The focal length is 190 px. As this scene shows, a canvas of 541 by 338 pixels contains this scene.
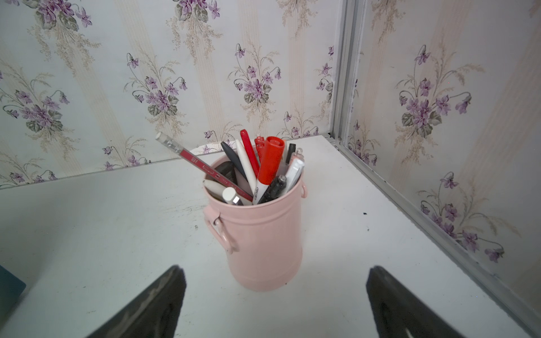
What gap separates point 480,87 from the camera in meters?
0.246

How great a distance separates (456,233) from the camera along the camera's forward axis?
29.5 centimetres

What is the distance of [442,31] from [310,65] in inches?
9.53

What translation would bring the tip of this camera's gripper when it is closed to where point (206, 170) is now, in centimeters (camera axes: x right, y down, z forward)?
(-5.5, -4.9, 6.7)

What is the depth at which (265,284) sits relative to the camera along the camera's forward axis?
195 millimetres

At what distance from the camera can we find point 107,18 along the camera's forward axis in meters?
0.357

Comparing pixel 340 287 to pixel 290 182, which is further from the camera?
pixel 340 287

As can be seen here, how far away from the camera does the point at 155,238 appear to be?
0.875ft

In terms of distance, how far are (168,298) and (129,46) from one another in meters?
0.475

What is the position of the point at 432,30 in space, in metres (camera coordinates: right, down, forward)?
(0.250, -0.197, 0.291)

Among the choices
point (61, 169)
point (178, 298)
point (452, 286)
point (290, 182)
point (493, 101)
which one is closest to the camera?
point (178, 298)

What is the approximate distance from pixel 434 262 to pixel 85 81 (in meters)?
0.655

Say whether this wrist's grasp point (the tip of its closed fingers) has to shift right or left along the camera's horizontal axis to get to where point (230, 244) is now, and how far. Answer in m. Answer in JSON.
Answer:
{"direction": "left", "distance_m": 0.036}

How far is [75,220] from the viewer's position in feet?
1.007

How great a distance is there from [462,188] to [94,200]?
0.608 metres

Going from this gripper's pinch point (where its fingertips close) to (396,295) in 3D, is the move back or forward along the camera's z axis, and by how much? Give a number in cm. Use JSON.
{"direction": "back", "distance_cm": 2.2}

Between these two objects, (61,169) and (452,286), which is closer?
(452,286)

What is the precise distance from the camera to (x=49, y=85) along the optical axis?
38.5cm

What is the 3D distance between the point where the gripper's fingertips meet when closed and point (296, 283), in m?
0.131

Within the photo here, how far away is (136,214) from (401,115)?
1.643ft

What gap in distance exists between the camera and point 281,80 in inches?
18.14

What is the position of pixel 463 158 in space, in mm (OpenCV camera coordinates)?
(279, -14, 274)

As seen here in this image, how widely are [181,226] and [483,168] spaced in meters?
0.425

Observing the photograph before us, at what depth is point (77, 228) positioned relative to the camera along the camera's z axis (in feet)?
0.955

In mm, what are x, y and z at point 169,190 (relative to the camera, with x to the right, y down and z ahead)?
(-189, 38, 354)

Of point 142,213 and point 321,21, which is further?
point 321,21

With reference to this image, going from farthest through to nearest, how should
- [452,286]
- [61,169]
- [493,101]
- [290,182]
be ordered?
[61,169]
[493,101]
[452,286]
[290,182]
